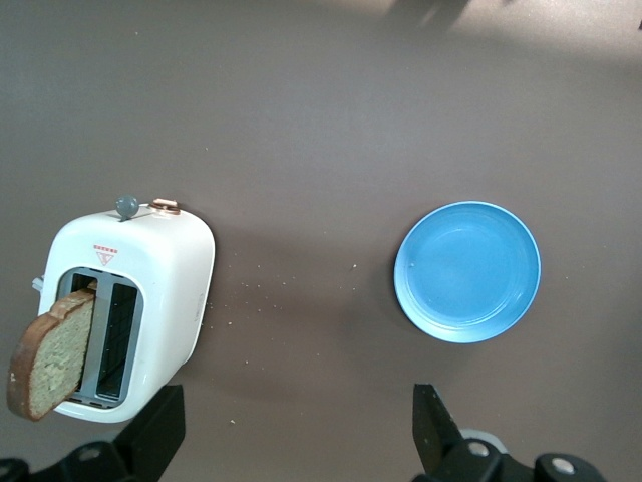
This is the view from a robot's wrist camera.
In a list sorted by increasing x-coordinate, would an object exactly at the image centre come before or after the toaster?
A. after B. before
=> A.
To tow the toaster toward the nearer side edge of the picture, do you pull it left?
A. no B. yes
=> B.
